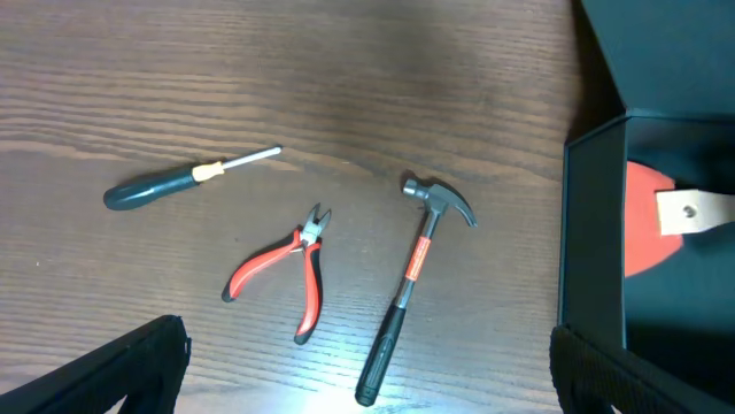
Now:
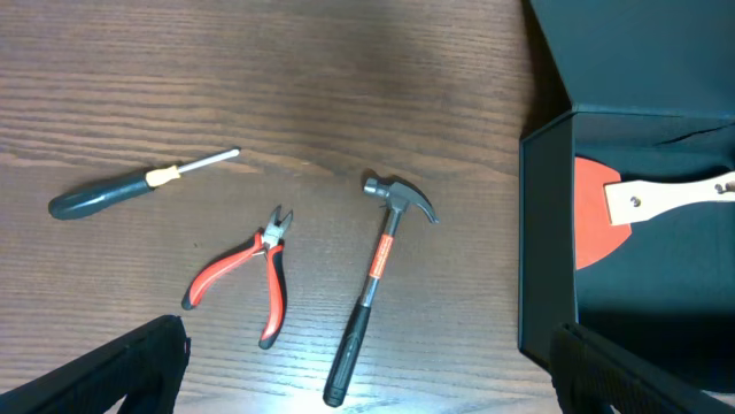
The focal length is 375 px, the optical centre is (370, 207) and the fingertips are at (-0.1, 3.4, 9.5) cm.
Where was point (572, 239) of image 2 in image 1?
[621, 249]
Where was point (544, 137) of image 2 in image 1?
[592, 142]
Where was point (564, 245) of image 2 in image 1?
[611, 255]
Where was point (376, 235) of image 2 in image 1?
[413, 237]
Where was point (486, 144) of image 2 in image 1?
[529, 148]
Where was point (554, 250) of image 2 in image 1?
[600, 259]
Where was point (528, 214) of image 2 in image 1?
[572, 221]
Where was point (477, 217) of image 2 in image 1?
[517, 223]
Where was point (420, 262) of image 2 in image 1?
[457, 266]
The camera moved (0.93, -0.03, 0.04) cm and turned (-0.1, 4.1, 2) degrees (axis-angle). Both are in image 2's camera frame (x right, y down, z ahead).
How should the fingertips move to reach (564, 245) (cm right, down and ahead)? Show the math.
In image 1: (611, 255)
Lens distortion: small, but the point shifts too little to triangulate reliably
Depth ≈ 25.5 cm
Right of the camera = (x - centre x) * depth / focal length = (564 - 370) * 25.5 / 375 = 13.2 cm
Down from the camera = (y - centre y) * depth / focal length = (245 - 207) * 25.5 / 375 = 2.6 cm
From the fingertips = (right, down, depth) - fingertips = (13.2, 2.6, 25.5) - (-0.1, 3.4, 9.5) = (13.3, -0.8, 16.0) cm
If I closed now, would that point be between the fingertips? no
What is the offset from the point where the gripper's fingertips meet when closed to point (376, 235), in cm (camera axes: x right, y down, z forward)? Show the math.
In image 1: (413, 237)
Lens distortion: small
Without the rotation = (413, 237) rotated by (0.1, -4.1, -2) degrees = (387, 235)
Parallax in x = 387 - 376 = 11 px
Pixels from centre = 387 - 370 = 17 px
Depth = (focal length * move right - pixels from centre * move ahead) / parallax = (375 * 0.93 - 17 * 0.04) / 11 = (348.75 - 0.68) / 11 = 348.07 / 11 = 31.6 cm
Right of the camera = (x - centre x) * depth / focal length = (376 - 370) * 31.6 / 375 = 0.5 cm
Down from the camera = (y - centre y) * depth / focal length = (235 - 207) * 31.6 / 375 = 2.4 cm
From the fingertips = (right, down, depth) - fingertips = (0.5, 2.4, 31.6) - (-0.1, 3.4, 9.5) = (0.6, -1.0, 22.1) cm
If I closed now, would that point be between the fingertips? no
